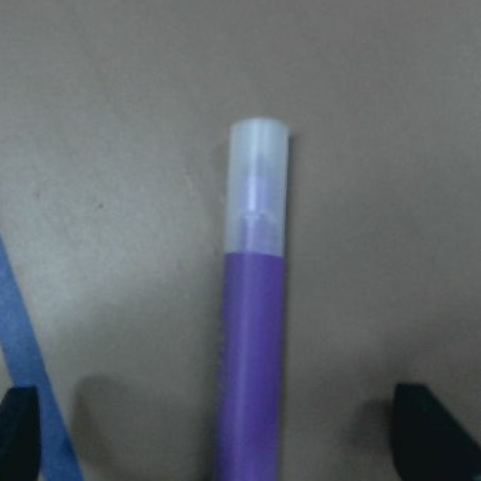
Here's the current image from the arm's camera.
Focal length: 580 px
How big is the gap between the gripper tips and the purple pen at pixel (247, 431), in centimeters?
~1.9 centimeters
